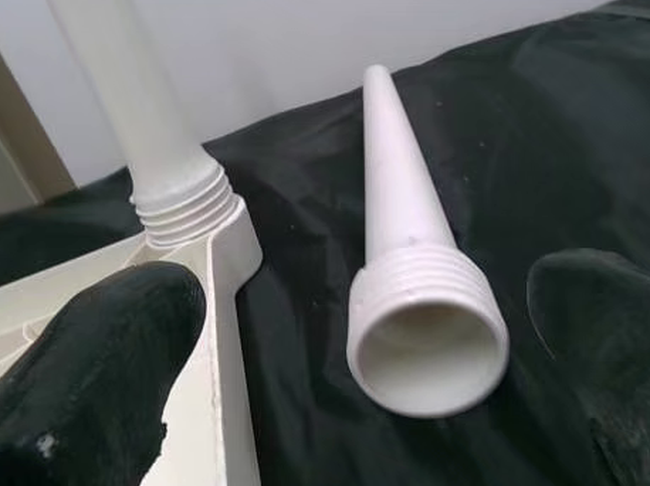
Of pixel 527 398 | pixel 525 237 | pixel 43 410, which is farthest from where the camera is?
pixel 525 237

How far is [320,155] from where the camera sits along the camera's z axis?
0.342 metres

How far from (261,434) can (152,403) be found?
91 millimetres

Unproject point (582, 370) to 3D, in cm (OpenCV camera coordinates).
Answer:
(3.9, 1.9, 8.8)

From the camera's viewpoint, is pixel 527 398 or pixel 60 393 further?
pixel 527 398

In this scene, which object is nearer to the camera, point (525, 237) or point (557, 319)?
point (557, 319)

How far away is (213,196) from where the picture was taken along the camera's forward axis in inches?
9.97

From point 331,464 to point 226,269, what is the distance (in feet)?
0.358

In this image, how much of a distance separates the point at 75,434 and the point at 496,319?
0.111 m

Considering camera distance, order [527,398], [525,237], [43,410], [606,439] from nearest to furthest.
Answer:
[43,410] → [606,439] → [527,398] → [525,237]

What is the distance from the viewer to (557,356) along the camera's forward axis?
0.323 feet

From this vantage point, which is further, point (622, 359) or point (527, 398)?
point (527, 398)

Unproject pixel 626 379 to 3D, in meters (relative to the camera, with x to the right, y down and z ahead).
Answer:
(0.040, 0.018, 0.076)

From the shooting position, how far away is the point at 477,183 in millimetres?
249

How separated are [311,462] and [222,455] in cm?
3.4

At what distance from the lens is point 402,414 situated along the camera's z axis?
0.152 m

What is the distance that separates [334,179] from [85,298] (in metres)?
0.234

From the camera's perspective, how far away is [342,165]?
318 mm

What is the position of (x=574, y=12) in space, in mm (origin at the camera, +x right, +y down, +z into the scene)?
(207, -193, 470)

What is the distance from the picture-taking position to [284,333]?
0.202 m

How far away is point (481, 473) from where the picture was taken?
5.17 inches

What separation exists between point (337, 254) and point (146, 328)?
0.163 m

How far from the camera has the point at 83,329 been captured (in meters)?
0.071
